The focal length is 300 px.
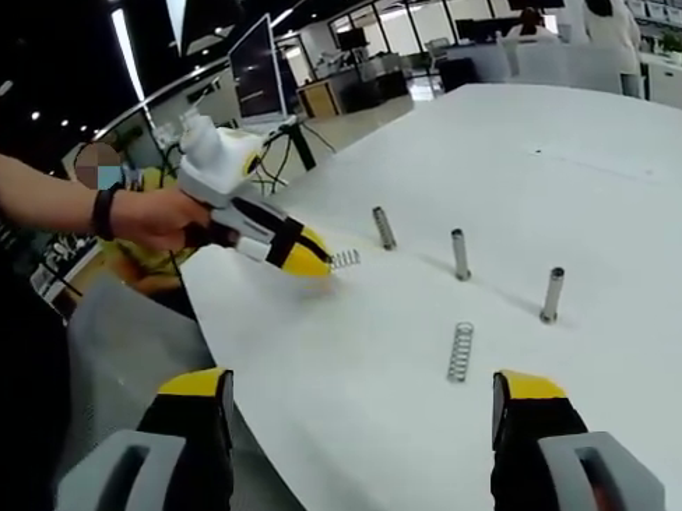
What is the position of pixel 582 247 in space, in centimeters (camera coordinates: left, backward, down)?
(-26.1, -24.4, -0.6)

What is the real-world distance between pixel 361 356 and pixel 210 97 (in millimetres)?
6366

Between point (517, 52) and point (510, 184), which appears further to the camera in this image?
point (517, 52)

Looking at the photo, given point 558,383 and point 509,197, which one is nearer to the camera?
point 558,383

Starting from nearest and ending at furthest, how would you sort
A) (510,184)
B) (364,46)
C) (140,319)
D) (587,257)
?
1. (587,257)
2. (140,319)
3. (510,184)
4. (364,46)

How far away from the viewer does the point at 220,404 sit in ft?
0.282

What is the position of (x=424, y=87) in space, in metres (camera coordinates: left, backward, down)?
(-1.475, -4.604, -3.058)

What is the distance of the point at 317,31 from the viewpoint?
4993mm

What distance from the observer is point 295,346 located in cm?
30.2

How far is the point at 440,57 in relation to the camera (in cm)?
390.6

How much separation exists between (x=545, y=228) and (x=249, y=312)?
388mm

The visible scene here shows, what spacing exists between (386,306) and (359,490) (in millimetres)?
183

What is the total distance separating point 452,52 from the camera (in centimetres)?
362.9

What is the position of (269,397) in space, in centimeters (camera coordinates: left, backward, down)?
(7.2, -26.2, 13.9)

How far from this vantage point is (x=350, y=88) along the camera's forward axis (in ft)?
15.306

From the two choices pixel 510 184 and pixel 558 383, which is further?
pixel 510 184

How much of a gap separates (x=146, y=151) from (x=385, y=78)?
4.852 meters

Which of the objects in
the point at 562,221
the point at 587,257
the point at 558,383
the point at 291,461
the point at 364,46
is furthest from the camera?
the point at 364,46

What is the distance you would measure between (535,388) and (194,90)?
6634 millimetres

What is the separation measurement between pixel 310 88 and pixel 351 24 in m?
1.939

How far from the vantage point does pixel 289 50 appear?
509.9 cm

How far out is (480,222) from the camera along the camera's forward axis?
0.342m

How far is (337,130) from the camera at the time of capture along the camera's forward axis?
401.4cm
